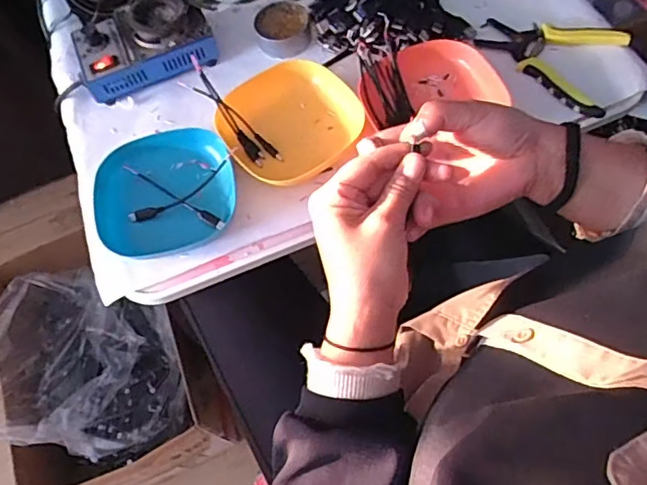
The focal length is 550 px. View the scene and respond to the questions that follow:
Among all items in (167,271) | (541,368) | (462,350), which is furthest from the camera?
(167,271)

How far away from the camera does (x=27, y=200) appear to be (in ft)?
3.913

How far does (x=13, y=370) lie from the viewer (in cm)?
76.8

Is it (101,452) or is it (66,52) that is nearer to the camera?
(66,52)

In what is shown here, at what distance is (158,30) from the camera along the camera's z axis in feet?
2.007

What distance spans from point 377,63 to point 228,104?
0.162 meters

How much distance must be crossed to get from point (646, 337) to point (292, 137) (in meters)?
0.399

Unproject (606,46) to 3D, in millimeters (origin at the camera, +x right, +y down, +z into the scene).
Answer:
(304, -210, 594)

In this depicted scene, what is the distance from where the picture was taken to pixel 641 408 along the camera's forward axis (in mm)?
242

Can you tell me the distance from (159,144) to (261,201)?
128 mm

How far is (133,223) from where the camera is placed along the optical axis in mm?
553

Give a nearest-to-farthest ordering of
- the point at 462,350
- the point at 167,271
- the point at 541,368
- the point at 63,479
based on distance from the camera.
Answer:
1. the point at 541,368
2. the point at 462,350
3. the point at 167,271
4. the point at 63,479

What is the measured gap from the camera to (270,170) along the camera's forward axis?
0.575 meters

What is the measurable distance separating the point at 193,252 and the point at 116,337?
1.074 ft

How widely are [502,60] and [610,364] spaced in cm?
41.1

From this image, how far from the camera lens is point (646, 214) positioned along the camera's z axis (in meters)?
0.402

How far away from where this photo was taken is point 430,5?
641 millimetres

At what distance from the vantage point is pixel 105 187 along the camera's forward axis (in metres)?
0.563

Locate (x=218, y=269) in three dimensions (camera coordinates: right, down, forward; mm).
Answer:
(-100, 26, 532)

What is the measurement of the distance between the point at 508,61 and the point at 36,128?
33.22 inches

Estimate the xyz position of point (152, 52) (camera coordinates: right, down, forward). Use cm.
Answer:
(-18.9, -20.9, 61.3)

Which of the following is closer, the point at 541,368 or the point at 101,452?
the point at 541,368
